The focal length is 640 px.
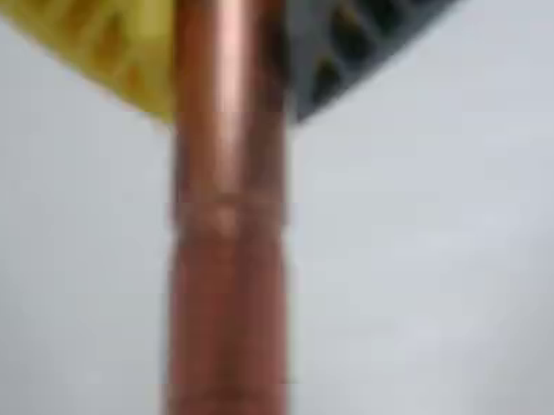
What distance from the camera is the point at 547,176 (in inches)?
7.37

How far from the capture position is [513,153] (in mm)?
186

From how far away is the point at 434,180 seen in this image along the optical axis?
191mm

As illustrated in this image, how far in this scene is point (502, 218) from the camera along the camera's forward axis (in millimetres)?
192

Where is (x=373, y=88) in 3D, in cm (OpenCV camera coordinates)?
(2.7, -3.3, 18.4)

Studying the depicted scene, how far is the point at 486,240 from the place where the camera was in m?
0.194

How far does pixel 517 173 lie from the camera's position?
188 millimetres

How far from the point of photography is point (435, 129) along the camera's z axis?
0.611 feet

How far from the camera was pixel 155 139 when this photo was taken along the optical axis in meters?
0.194

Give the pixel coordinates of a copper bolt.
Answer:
(227, 276)

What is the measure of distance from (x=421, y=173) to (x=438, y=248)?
0.080 feet

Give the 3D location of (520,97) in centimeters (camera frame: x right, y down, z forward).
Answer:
(6.7, -3.0, 18.1)
